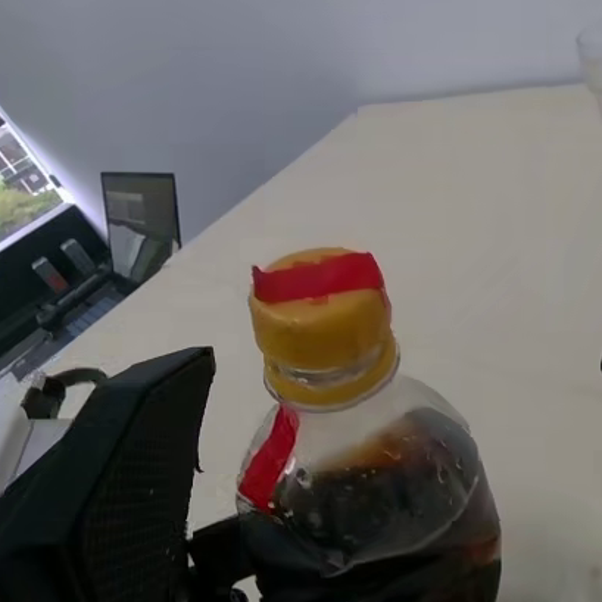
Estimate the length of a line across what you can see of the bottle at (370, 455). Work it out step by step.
Physical size ≈ 5.3 cm
Edges: (246, 455), (477, 455)
Size in pixels = 477 − 246 = 231 px
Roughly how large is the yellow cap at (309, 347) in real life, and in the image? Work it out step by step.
Physical size ≈ 2.5 cm
Edges: (261, 349), (395, 345)
Size in pixels = √((395 − 261)² + (349 − 345)²) = 134 px
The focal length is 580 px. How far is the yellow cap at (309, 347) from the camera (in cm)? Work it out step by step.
Depth = focal length × physical size / size in pixels = 580 × 2.5 / 134 = 10.8 cm
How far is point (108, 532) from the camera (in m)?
0.062
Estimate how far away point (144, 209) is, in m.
0.930
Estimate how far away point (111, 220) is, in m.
1.017
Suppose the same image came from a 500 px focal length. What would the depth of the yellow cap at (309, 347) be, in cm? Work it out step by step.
Depth = focal length × physical size / size in pixels = 500 × 2.5 / 134 = 9.3 cm
